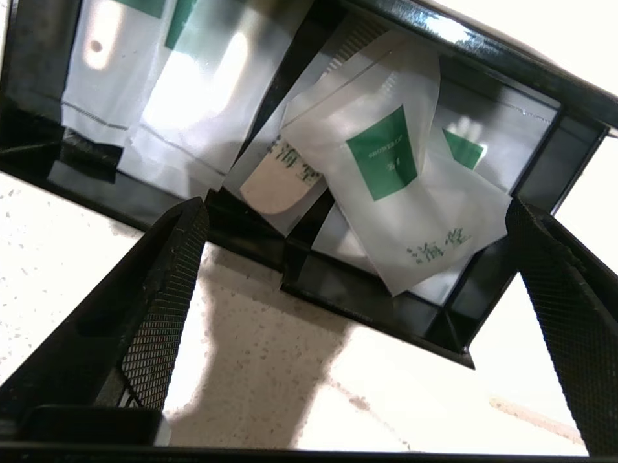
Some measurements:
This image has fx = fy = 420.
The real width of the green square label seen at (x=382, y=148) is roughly two centimetres.
